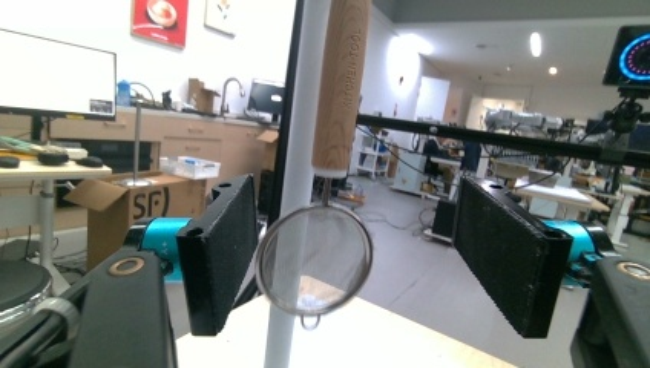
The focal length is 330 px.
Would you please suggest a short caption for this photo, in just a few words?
Robot gripper in a workshop

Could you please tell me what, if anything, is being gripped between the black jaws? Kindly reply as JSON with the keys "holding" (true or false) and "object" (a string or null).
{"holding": false, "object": null}

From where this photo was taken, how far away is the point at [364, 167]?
The distance between the camera and the point at [364, 167] comes out to 559 cm.

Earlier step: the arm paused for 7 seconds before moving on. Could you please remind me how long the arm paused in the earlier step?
The arm paused for 7 seconds.

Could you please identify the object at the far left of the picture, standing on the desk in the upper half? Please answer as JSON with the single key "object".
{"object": "monitor"}

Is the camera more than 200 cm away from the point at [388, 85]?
Yes

